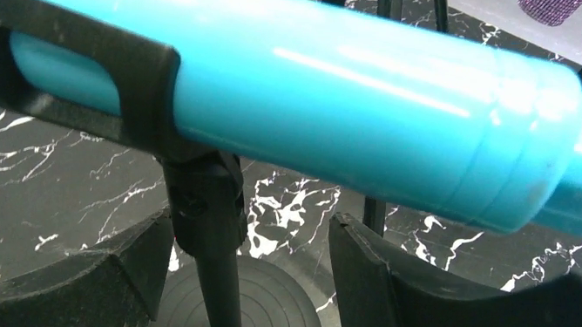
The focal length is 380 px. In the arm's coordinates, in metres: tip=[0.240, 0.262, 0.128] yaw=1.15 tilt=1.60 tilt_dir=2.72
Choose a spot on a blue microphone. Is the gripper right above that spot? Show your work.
Blue microphone: pixel (445, 124)
Where the gripper would land: (244, 320)
Offset right in the picture: about 0.029 m
Offset up in the picture: about -0.043 m (measured in the arm's xy plane; from this camera angle, the point appears above the landing spot)
Picture right, in the arm's axes = (cos(yaw), sin(yaw)) = (cos(1.15), sin(1.15)) = (0.408, 0.913)
Picture up, in the arm's axes = (-sin(yaw), cos(yaw)) = (-0.913, 0.408)
Move = offset right * picture right + offset up * picture up = 0.029 * (0.408, 0.913) + (-0.043) * (-0.913, 0.408) = (0.051, 0.009) m
Target = tip + move = (0.240, 0.262) + (0.051, 0.009) = (0.291, 0.271) m
Distance to move = sqrt(0.051^2 + 0.009^2) = 0.052 m
Lined up (within 0.02 m)? 0.052 >= 0.02, so no
